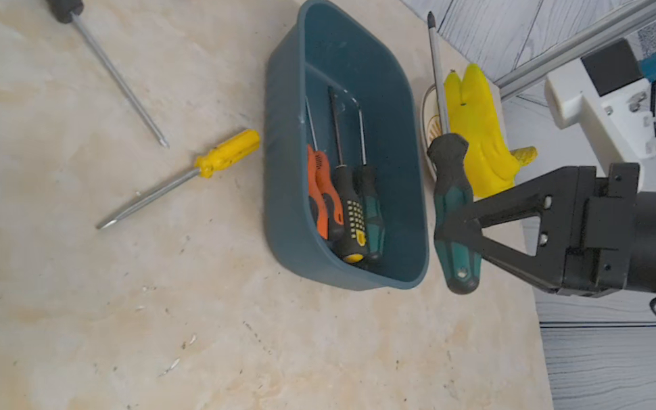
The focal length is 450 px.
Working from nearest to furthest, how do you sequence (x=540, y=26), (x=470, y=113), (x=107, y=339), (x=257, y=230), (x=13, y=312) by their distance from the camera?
(x=13, y=312) < (x=107, y=339) < (x=257, y=230) < (x=470, y=113) < (x=540, y=26)

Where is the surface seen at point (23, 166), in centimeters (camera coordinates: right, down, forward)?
(-18.5, -2.1, 25.9)

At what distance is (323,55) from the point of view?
49.1 cm

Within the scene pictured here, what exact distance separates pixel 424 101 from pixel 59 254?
0.49 metres

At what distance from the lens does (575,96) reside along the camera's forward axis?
29.8 centimetres

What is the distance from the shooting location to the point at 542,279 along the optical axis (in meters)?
0.27

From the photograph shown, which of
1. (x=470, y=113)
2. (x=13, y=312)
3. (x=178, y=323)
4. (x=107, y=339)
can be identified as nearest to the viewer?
(x=13, y=312)

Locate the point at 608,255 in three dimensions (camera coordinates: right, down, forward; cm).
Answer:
(14.2, 2.6, 25.2)

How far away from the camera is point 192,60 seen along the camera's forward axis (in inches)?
15.24

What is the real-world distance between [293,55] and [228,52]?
0.230 feet

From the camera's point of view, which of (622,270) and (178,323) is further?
(178,323)

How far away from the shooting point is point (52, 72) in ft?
0.96

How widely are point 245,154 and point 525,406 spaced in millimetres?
522

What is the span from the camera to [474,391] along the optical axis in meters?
0.56

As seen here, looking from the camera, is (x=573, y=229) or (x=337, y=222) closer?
(x=573, y=229)

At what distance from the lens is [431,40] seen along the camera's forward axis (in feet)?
2.45

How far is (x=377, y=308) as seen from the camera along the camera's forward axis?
46.5cm

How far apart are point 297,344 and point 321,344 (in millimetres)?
29

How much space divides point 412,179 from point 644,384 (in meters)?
0.52

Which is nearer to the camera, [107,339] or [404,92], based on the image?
[107,339]

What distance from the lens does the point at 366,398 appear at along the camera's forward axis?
0.41 m

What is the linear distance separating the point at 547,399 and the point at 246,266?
0.57 m

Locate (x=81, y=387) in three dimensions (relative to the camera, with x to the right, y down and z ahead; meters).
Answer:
(-0.145, 0.100, 0.241)
